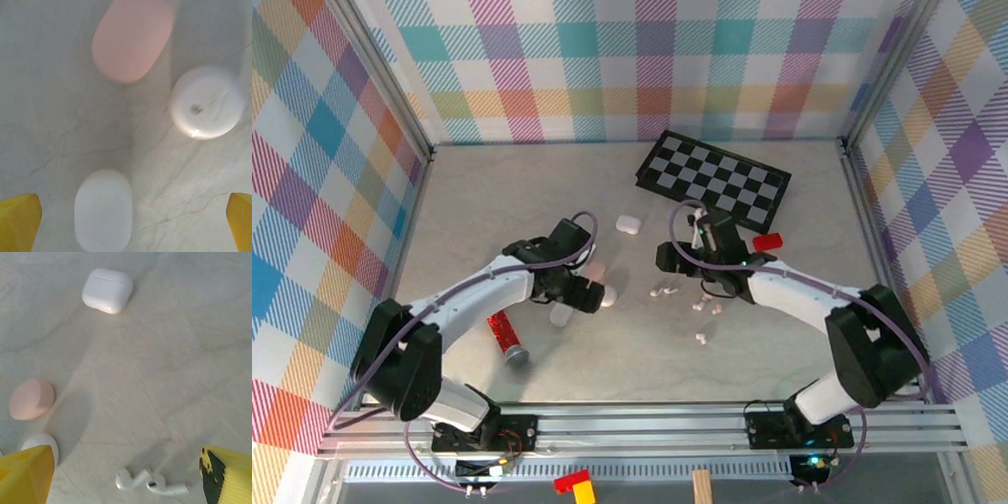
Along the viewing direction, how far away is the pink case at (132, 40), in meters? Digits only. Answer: 0.125
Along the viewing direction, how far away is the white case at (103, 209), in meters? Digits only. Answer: 0.139
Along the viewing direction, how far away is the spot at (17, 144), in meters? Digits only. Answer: 0.163
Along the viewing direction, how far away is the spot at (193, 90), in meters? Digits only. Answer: 0.131
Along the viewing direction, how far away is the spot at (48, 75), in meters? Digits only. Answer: 0.155
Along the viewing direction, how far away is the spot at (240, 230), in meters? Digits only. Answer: 0.075
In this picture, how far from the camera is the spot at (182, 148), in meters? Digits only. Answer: 0.158
